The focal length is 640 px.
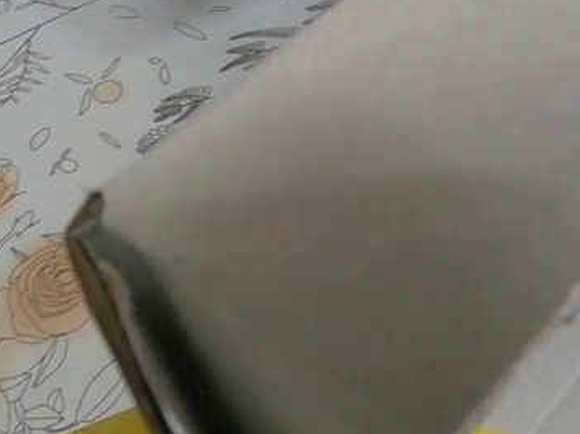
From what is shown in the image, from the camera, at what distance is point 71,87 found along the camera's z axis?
200 mm

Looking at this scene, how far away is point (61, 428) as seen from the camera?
15.6 cm

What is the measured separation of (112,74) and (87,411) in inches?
4.10

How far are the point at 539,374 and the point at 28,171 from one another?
151 mm

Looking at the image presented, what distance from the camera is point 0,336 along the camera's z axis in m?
0.165

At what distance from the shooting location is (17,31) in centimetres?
20.9

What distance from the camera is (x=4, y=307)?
0.552 feet

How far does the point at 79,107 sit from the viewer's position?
0.645ft

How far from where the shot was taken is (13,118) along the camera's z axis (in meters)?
0.194

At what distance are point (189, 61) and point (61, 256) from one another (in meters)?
0.075

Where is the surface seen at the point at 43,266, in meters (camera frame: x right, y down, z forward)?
(-0.067, 0.013, 0.174)

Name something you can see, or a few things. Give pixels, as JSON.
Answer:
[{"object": "paper box", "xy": [444, 189]}]

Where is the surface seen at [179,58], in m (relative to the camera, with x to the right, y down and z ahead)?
(-0.036, -0.052, 0.205)

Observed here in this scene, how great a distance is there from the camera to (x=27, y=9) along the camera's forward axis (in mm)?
214
